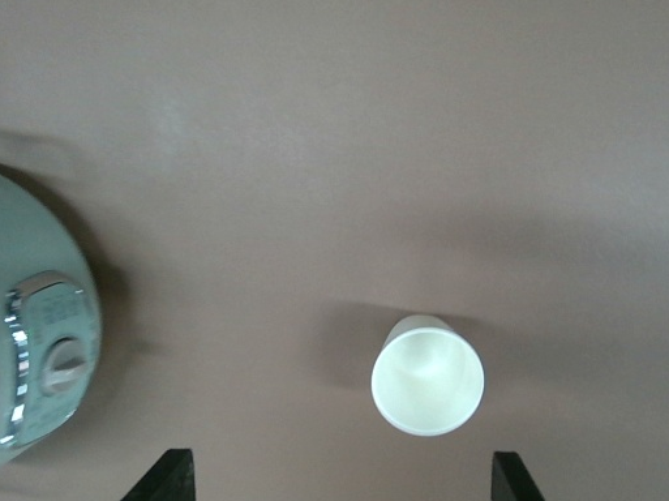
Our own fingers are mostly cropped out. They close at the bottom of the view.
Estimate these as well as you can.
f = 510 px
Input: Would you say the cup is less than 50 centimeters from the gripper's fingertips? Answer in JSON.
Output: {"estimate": true}
